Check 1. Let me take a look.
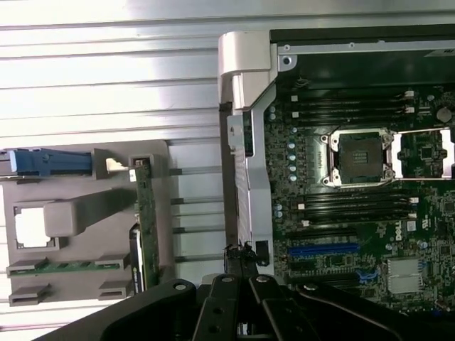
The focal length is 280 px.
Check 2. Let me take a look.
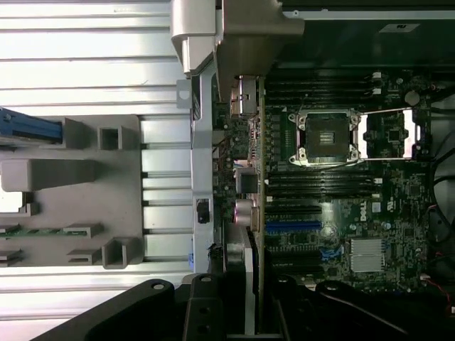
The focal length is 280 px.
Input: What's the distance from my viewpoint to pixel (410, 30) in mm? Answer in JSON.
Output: {"value_mm": 256}
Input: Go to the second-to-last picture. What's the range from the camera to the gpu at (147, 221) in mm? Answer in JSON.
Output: {"value_mm": 315}
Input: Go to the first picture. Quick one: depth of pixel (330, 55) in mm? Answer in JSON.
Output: {"value_mm": 217}
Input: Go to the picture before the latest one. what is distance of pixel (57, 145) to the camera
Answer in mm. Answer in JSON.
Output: {"value_mm": 370}
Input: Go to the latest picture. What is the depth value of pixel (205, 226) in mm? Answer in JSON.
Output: {"value_mm": 223}
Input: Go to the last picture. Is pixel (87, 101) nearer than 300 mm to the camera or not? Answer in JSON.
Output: {"value": false}
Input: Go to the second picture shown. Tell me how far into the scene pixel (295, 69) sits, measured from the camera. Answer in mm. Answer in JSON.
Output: {"value_mm": 364}
